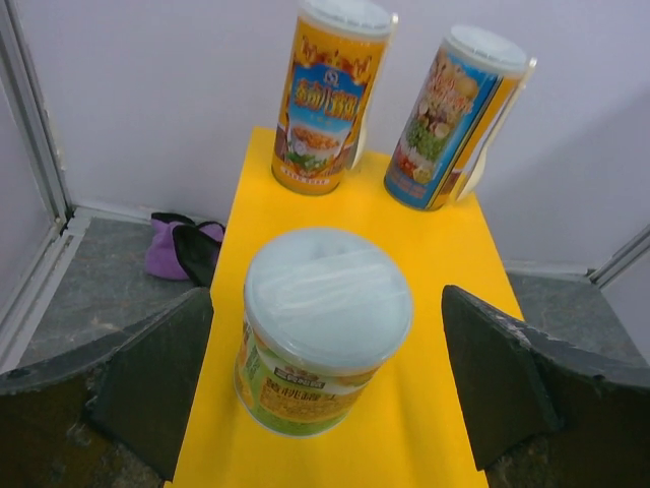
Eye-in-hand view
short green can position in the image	(325,336)
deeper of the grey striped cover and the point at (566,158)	Not in view
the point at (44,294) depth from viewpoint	58.7cm
